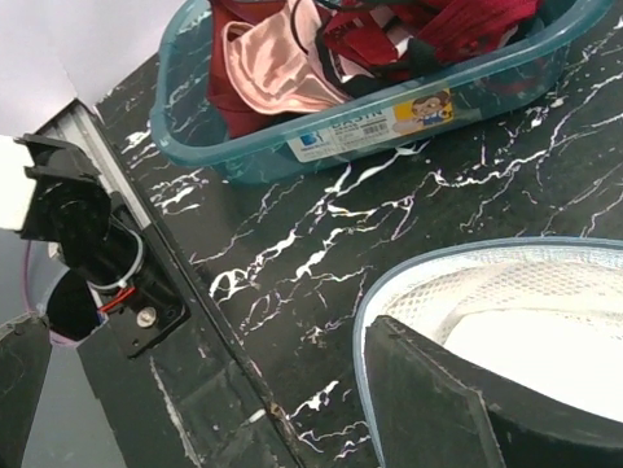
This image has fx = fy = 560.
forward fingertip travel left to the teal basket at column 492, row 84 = 26.3 cm.
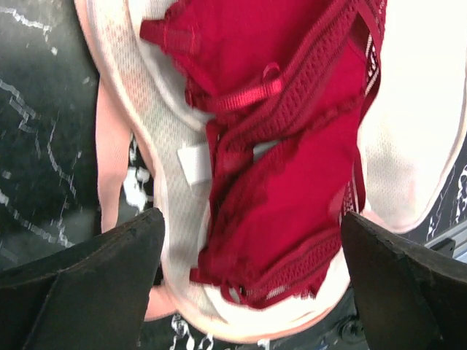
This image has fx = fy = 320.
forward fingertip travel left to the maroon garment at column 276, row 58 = 6.6 cm.
